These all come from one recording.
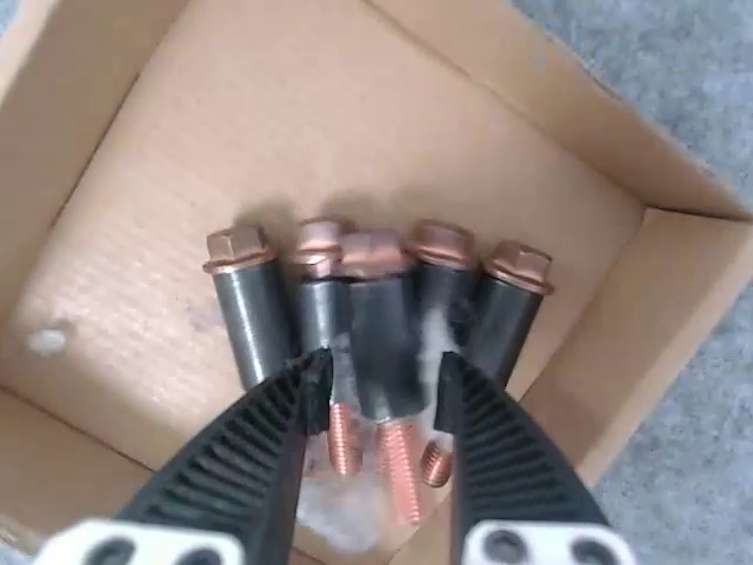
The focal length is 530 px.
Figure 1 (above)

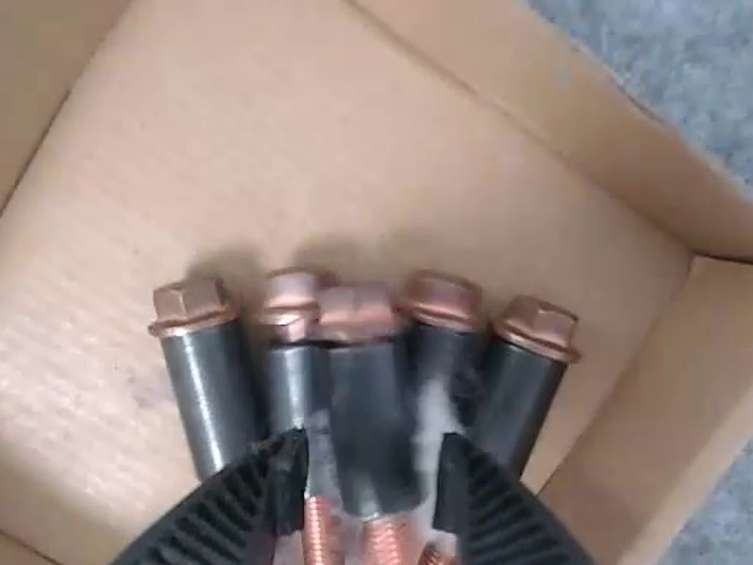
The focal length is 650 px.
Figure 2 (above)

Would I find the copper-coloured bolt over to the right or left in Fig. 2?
right

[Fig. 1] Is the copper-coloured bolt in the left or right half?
right

